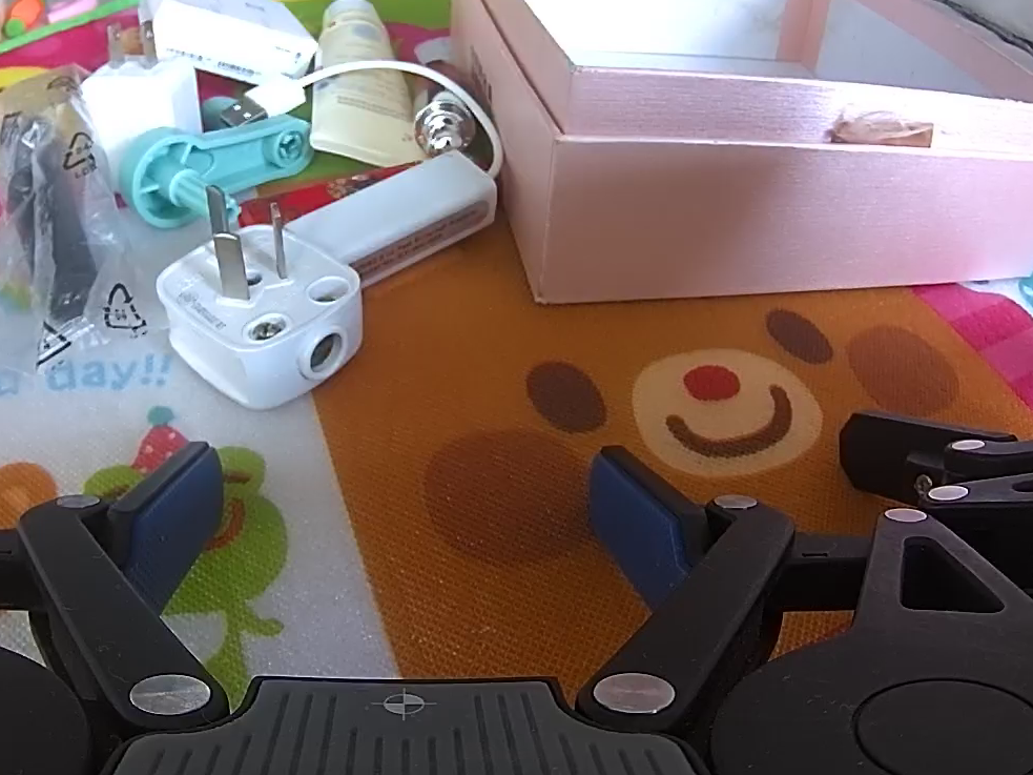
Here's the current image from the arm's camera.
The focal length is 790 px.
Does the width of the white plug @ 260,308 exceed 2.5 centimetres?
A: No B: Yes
B
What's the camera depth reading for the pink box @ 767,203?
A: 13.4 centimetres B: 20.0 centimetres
B
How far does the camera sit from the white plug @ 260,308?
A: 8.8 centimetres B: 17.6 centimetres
B
